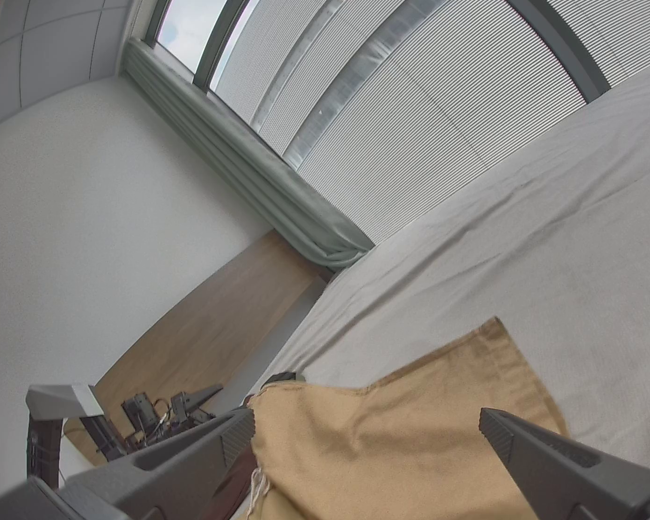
what depth is pixel (542, 280) at
Measure in mm. Answer: 210 millimetres.
what depth is pixel (425, 253) at
Measure in mm. Answer: 599 millimetres.
what depth is pixel (235, 387) at
Measure in mm. Answer: 930 millimetres.
what depth is pixel (328, 145) at
Measure in mm. Answer: 1206 millimetres.
what depth is pixel (403, 256) at
Measure in mm. Answer: 733 millimetres.
what depth is pixel (331, 511) at
Measure in mm. Answer: 147 millimetres.
Looking at this photo, what's the depth of pixel (251, 80), in mm? Answer: 1222 millimetres.
